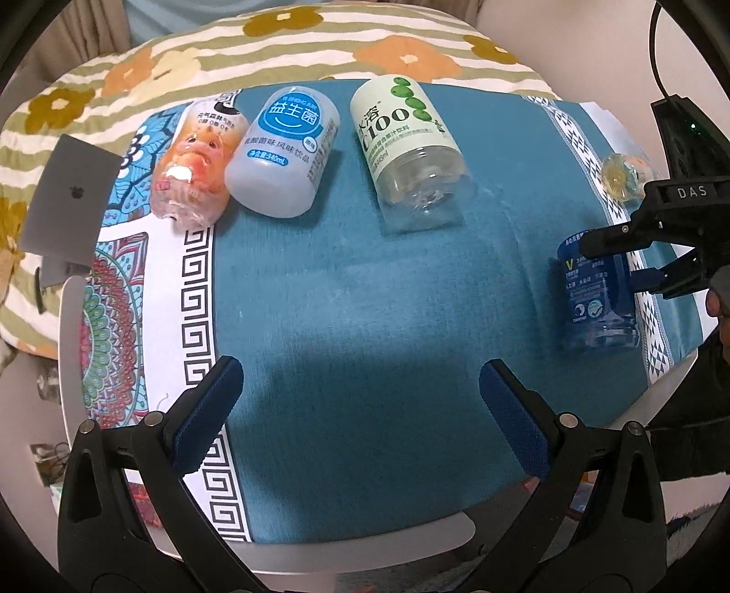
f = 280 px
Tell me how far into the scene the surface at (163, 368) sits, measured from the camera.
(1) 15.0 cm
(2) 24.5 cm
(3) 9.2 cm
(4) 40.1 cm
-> 1
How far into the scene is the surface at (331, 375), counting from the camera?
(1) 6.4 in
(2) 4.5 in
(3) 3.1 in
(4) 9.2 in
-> 1
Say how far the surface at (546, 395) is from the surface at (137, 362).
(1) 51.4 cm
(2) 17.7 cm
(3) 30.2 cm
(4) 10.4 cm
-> 3
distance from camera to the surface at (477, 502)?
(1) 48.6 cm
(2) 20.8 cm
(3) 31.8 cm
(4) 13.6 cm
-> 4
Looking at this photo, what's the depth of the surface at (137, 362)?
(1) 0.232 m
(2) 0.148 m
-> 2
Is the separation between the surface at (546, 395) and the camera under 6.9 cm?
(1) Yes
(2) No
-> 2
